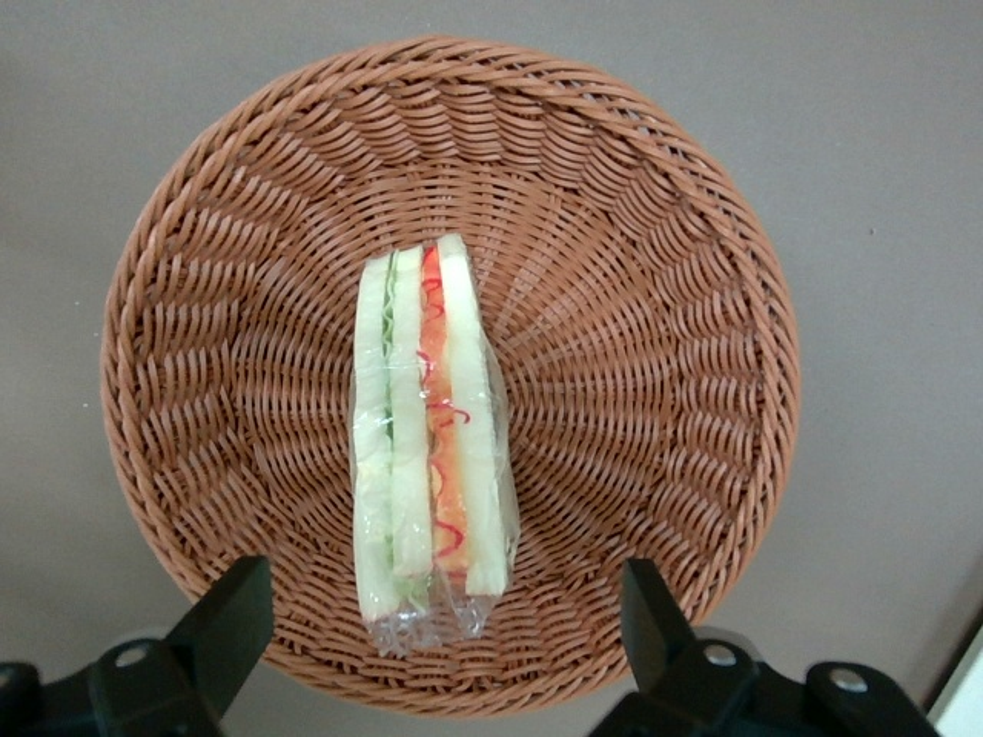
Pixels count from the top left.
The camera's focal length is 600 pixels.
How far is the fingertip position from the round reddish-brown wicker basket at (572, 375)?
~14.1 cm
